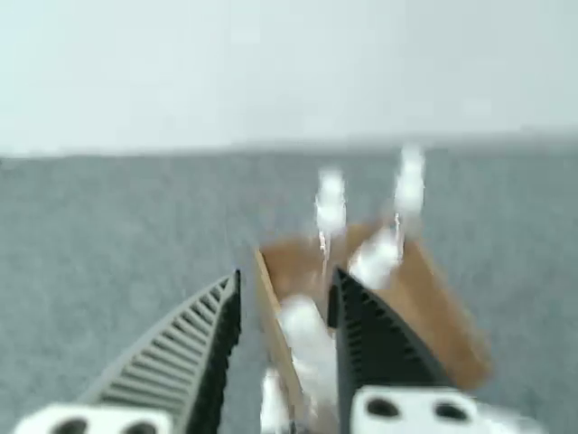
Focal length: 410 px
nearer to lens (the point at (505, 332) / the point at (491, 118))	point at (505, 332)
the point at (572, 344) camera distance (centimetres)	39
lens-to-point at (408, 116) distance (centimetres)	56
the point at (428, 287)-the point at (493, 134) closer to camera	point at (428, 287)
the point at (428, 325) distance from viewpoint (centimetres)	39
3D dist the point at (428, 325) to the point at (491, 118) (centimetres)	36
